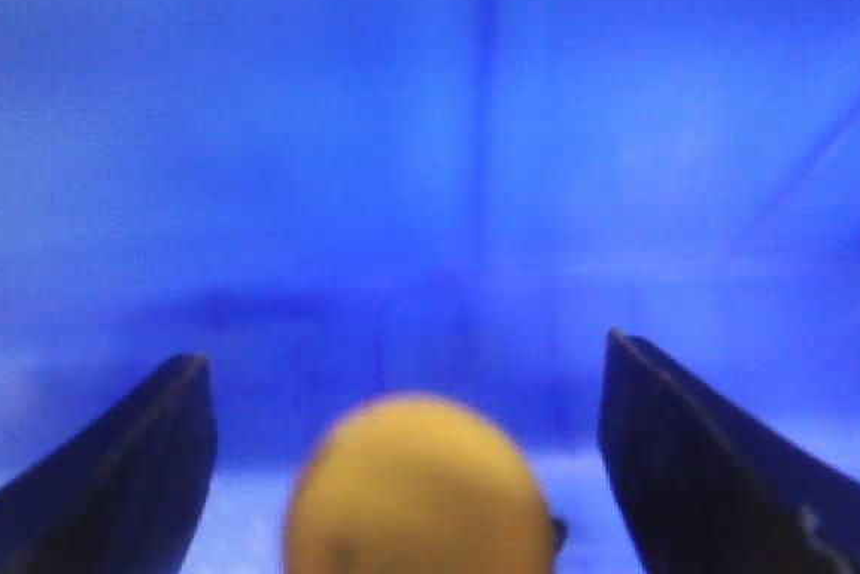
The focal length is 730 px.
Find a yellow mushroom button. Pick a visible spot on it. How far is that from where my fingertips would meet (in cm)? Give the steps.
Where the fingertips would meet: pixel (410, 400), depth ≈ 11.7 cm
Yellow mushroom button: pixel (415, 488), depth ≈ 10.5 cm
Ahead = object depth − fingertip depth = 10.5 − 11.7 = -1.2 cm
Right of the fingertips ≈ 0.0 cm
Down from the fingertips ≈ 0.9 cm
Total distance = √(ahead² + right² + down²) = √((-1.2)² + 0.0² + 0.9²) = 1.5 cm
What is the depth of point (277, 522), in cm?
17.8
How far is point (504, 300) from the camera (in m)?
0.195
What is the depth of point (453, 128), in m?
0.131
